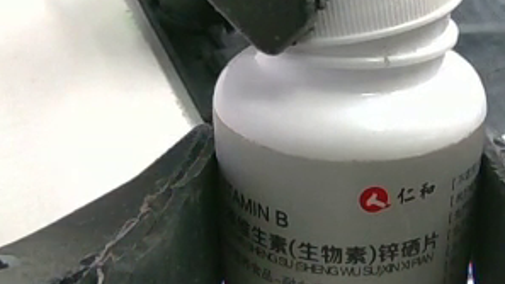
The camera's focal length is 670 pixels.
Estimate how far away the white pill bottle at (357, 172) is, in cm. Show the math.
Actual size ≈ 4.5 cm
Opposite edges: (222, 182), (478, 164)
Apparent size = √((478 − 222)² + (182 − 164)²) = 257 px
Depth = focal length × actual size / apparent size = 670 × 4.5 / 257 = 11.7 cm
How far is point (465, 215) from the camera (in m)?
0.120
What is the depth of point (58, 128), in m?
0.389
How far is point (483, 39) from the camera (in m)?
0.584
